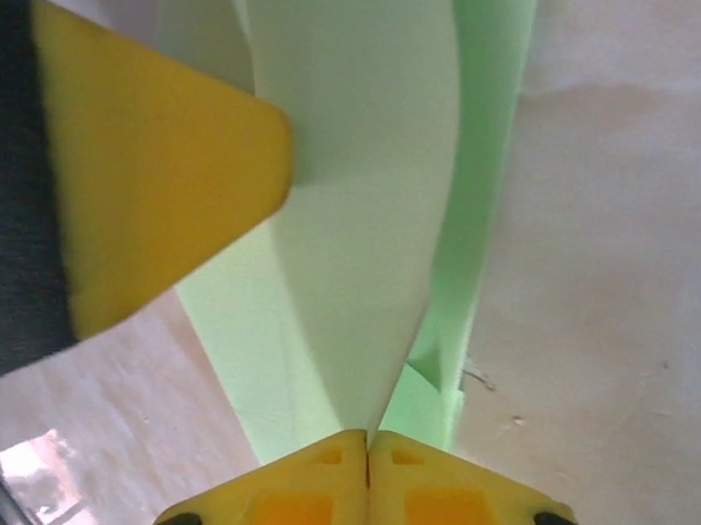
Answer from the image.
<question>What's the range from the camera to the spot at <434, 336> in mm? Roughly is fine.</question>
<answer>97 millimeters</answer>
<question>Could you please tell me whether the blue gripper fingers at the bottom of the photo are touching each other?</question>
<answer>They're touching, but they're yellow, not blue.</answer>
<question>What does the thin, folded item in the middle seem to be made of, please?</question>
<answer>Paper, it seems.</answer>
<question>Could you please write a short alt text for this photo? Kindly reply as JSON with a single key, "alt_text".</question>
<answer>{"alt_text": "Close-up of yellow gripper jaws at a folded, pale green sheet above a light, mottled surface."}</answer>
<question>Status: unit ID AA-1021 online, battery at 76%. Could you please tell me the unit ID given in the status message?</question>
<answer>AA-1021</answer>
